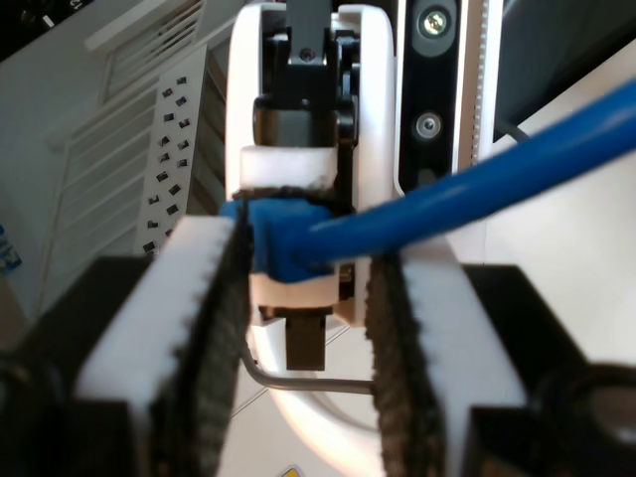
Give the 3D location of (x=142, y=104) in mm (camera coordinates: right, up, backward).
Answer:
(-1087, 781, -3622)

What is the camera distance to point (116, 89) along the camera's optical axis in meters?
3.618

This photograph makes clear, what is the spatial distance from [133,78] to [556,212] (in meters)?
2.808

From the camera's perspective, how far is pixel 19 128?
11.442 ft

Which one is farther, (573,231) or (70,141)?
(70,141)

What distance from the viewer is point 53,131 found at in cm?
352.5

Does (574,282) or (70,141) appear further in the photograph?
(70,141)

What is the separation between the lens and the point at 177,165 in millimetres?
3551

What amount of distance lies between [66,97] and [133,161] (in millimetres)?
527

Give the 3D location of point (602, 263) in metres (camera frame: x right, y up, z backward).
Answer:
(0.734, -0.073, -1.615)

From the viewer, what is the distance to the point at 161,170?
11.580 ft

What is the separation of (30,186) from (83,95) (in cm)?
60.5

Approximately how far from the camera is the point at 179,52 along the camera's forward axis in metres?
3.709

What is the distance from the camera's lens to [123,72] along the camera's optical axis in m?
3.645

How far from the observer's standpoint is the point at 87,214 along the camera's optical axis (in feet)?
11.429

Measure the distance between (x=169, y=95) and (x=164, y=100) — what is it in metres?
0.043

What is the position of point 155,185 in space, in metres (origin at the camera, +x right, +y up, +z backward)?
(-0.979, 0.293, -3.502)

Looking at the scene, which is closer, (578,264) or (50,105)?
(578,264)

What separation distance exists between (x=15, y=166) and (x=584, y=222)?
10.154ft

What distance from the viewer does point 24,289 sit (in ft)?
11.391

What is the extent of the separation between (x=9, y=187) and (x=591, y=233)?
3.120 metres
